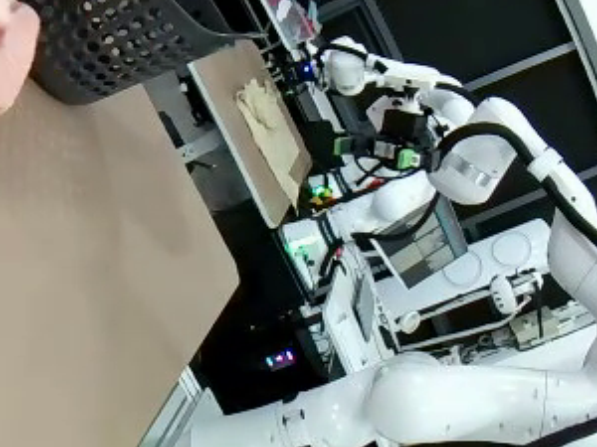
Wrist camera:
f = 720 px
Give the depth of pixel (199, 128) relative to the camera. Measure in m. Pixel (199, 128) sits about 2.007 m away.
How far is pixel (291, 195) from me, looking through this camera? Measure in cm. Its depth is about 237.4 cm.
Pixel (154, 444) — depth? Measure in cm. 97.9 cm from the camera.
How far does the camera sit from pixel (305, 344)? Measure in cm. 273.9 cm or so.
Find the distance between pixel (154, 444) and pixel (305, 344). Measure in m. Roughly 1.781 m.
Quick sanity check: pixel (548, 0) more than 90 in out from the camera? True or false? true
